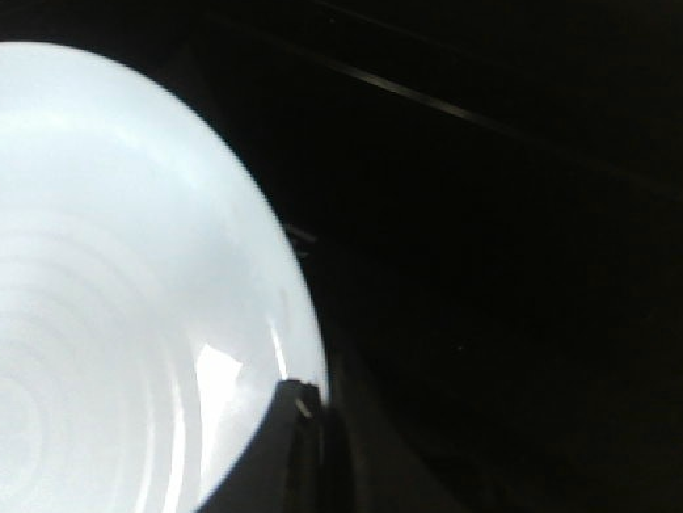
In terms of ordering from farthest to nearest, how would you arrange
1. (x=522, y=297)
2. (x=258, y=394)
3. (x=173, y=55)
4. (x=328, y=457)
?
(x=173, y=55) → (x=522, y=297) → (x=258, y=394) → (x=328, y=457)

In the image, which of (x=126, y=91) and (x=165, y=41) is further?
(x=165, y=41)

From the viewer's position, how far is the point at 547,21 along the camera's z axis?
0.747ft

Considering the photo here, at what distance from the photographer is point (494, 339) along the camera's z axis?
197 millimetres

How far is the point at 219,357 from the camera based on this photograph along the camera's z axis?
0.437ft

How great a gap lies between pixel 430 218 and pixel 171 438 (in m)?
0.112

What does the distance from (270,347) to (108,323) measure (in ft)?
0.135

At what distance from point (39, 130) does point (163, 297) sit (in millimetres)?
48

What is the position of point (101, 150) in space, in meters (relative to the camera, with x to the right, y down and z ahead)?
(-0.053, -0.023, 0.141)

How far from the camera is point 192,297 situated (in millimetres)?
136

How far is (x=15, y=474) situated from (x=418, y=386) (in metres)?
0.110

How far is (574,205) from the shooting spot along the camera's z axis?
0.678 ft

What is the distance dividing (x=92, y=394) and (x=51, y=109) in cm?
6.4

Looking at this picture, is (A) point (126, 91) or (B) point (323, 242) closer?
(A) point (126, 91)

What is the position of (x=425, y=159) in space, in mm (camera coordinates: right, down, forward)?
(28, -33, 218)

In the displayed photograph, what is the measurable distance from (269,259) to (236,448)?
1.54 inches

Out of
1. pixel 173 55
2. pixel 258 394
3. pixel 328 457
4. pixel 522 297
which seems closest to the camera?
pixel 328 457

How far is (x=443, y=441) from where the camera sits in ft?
0.620

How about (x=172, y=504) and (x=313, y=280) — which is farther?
(x=313, y=280)

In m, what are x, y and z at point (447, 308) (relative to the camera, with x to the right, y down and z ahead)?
(0.033, 0.016, 0.201)

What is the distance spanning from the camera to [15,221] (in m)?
0.147

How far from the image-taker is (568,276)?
200 millimetres

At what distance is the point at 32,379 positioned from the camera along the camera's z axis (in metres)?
0.142
